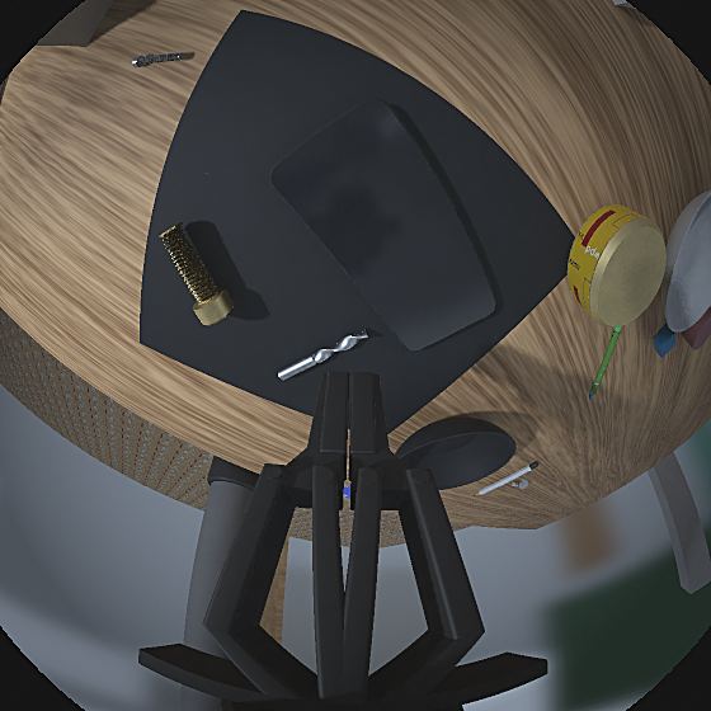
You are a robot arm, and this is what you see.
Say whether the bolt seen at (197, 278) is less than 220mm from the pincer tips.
yes
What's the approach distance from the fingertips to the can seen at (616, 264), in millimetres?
approximately 41mm
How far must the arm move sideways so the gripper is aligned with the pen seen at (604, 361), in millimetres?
right: 252mm
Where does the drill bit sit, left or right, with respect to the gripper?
left
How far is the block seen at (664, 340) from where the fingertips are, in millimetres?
approximately 346mm
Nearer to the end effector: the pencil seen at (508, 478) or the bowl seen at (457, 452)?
the bowl
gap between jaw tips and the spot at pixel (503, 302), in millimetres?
approximately 128mm
